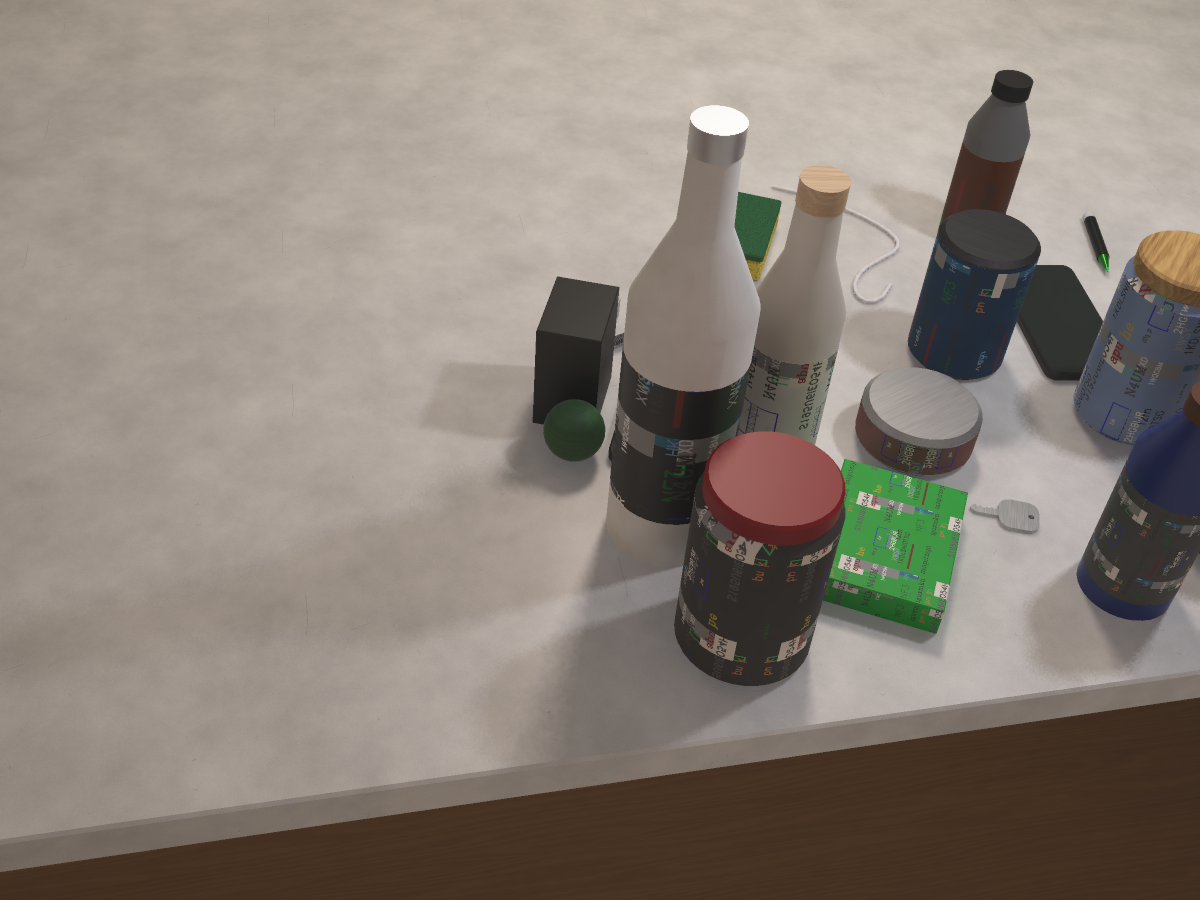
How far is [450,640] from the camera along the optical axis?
811 millimetres

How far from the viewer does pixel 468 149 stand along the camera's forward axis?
1219 millimetres

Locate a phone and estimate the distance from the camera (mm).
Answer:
[1059,322], 1071 mm

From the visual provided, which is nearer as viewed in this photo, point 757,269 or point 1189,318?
point 1189,318

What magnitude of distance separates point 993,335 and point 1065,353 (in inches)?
3.46

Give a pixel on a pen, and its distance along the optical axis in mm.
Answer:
(1096, 239), 1160 mm

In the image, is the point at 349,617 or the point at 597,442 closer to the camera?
the point at 349,617

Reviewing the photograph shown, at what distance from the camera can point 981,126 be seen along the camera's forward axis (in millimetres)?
1082

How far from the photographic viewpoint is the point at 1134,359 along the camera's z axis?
3.055ft

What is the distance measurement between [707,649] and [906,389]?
282mm

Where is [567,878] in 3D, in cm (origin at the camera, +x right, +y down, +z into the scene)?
(-3.5, 46.0, 143.9)

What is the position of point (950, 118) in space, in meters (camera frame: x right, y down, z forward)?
(0.344, -0.326, 1.317)

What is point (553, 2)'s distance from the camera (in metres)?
1.447

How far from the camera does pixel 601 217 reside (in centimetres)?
115.2

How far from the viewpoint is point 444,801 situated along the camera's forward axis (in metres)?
0.756

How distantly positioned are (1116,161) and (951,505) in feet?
1.835

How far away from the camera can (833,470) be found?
0.739 metres

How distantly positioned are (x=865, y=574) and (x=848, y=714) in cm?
9.5

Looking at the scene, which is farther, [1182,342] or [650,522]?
[1182,342]
